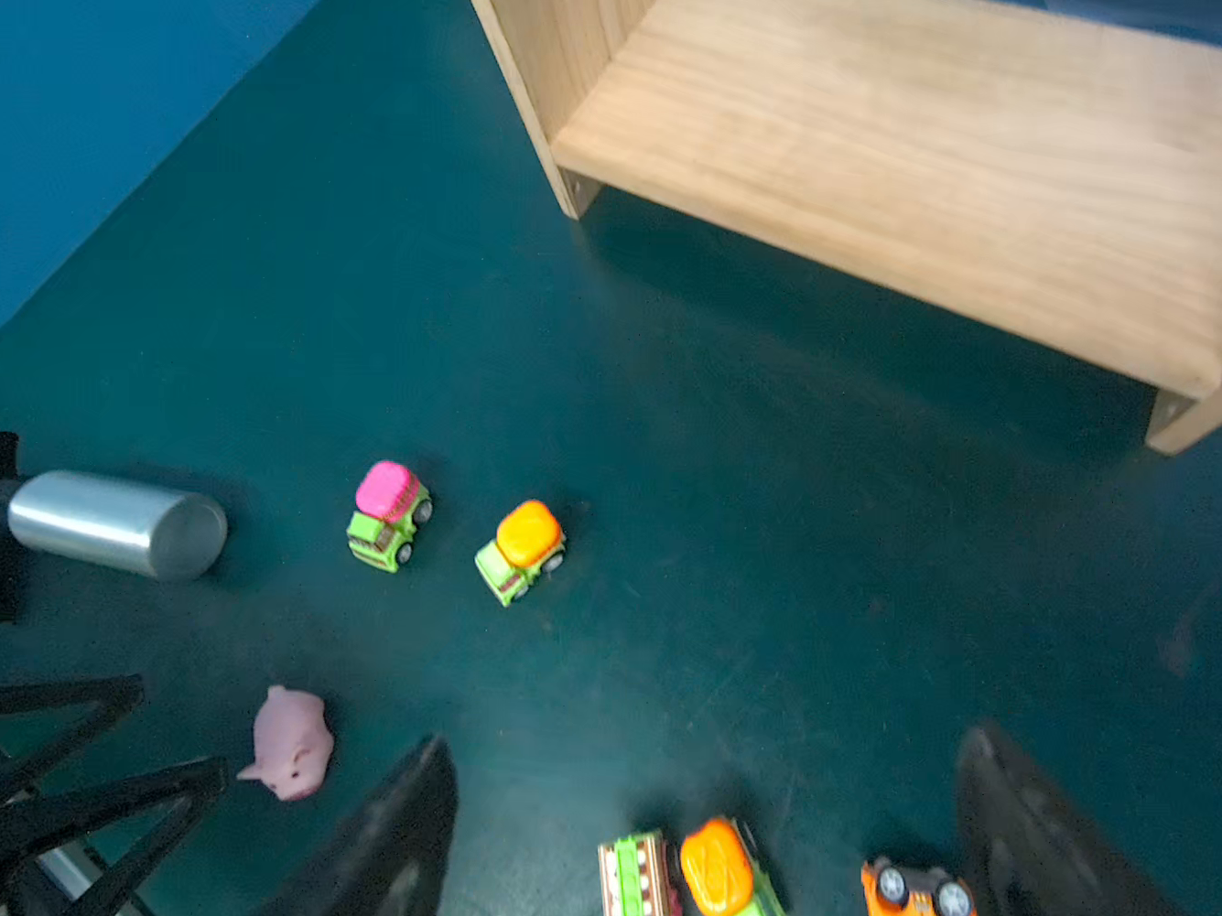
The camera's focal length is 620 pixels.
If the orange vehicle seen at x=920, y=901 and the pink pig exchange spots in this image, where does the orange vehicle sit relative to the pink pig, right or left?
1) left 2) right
1) left
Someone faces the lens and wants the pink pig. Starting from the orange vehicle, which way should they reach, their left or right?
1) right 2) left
1) right
